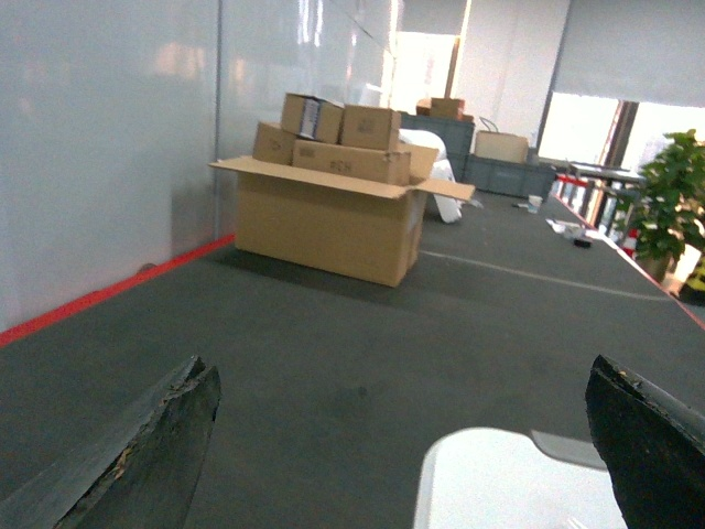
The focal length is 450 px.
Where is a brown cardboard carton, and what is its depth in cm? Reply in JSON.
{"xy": [380, 165], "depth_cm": 107.7}
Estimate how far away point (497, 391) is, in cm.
73.8
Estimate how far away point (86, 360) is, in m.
0.68
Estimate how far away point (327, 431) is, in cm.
59.9
